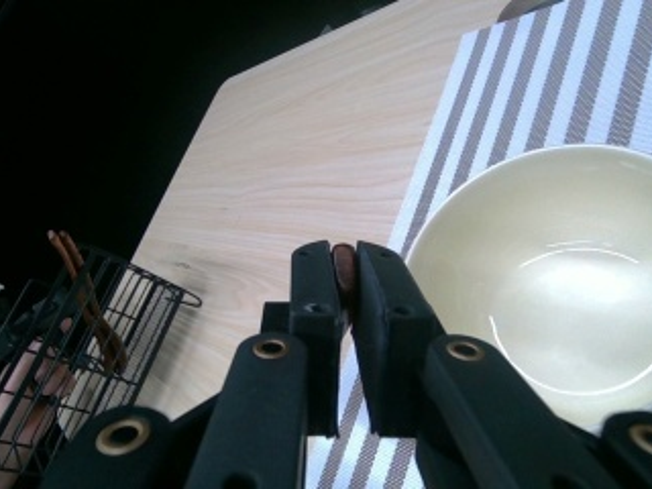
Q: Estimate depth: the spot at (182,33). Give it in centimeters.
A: Around 121.9 centimeters
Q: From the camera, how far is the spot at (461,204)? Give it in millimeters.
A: Around 222 millimeters
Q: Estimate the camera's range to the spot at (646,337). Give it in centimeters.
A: Around 19.4 centimeters
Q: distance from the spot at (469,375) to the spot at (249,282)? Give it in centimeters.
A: Around 38.2 centimeters
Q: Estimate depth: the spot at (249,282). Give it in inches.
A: Around 17.0 inches
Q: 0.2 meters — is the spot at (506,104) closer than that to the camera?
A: No
